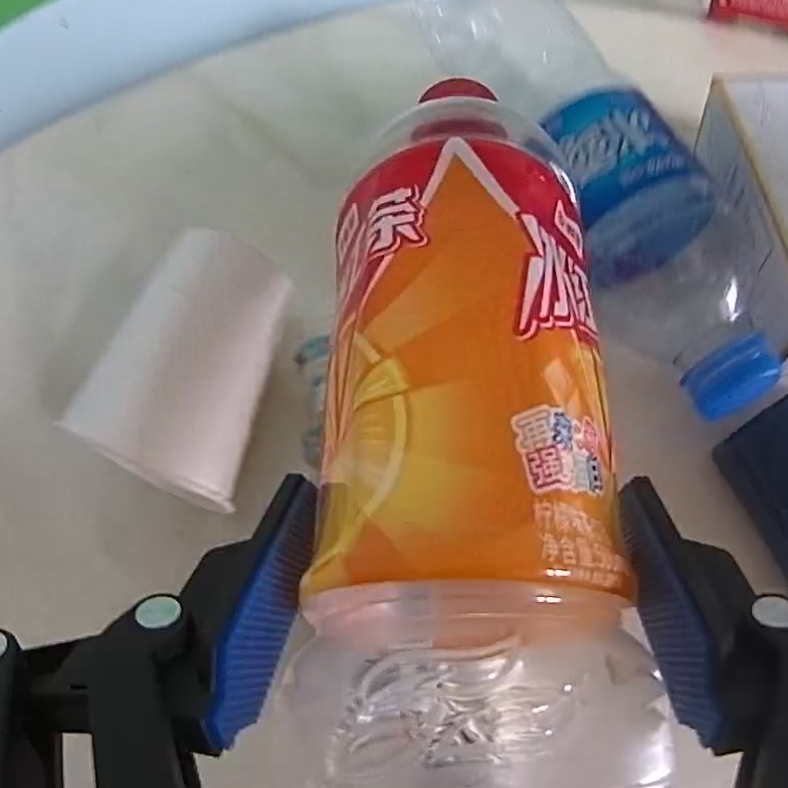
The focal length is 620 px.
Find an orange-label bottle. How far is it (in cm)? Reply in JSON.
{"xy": [466, 460], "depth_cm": 9.8}
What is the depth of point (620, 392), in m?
0.20
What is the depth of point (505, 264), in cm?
11.8
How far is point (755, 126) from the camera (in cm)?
19.2
